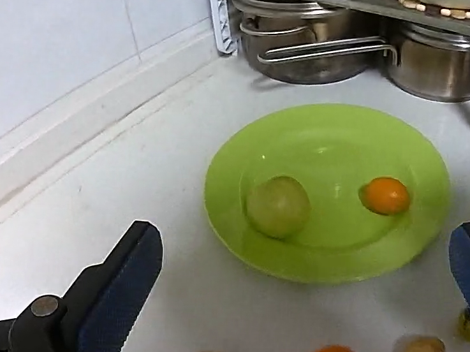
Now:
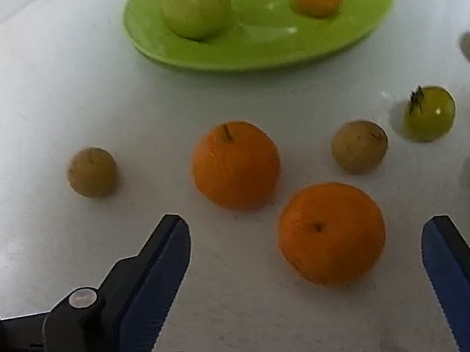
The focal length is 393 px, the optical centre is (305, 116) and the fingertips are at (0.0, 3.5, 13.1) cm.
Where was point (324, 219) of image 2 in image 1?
out of view
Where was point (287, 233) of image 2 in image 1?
out of view
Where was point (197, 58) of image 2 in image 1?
[285, 269]
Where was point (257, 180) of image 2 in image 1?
out of view
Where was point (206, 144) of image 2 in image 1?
out of view
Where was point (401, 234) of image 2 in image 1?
out of view
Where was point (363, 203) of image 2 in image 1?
out of view
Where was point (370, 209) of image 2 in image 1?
out of view
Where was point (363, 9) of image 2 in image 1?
[423, 207]
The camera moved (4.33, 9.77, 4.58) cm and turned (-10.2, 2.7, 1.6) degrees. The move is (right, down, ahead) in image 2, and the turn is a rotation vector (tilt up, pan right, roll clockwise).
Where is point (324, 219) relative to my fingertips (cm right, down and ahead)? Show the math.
Same point in image 1: out of view, so can't triangulate
Estimated depth ~ 14.1 cm
Right of the camera = (x - centre x) * depth / focal length = (324 - 305) * 14.1 / 393 = 0.7 cm
Down from the camera = (y - centre y) * depth / focal length = (219 - 116) * 14.1 / 393 = 3.7 cm
From the fingertips = (right, down, depth) - fingertips = (0.7, 3.7, 14.1) - (0.0, 3.5, 13.1) = (0.7, 0.2, 1.0) cm
Between the fingers? maybe
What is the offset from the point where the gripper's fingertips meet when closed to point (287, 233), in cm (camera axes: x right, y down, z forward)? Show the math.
Same point in image 1: out of view, so can't triangulate
Estimated depth ~ 14.4 cm
Right of the camera = (x - centre x) * depth / focal length = (287 - 305) * 14.4 / 393 = -0.7 cm
Down from the camera = (y - centre y) * depth / focal length = (233 - 116) * 14.4 / 393 = 4.3 cm
From the fingertips = (right, down, depth) - fingertips = (-0.7, 4.3, 14.4) - (0.0, 3.5, 13.1) = (-0.7, 0.8, 1.3) cm
Between the fingers? maybe
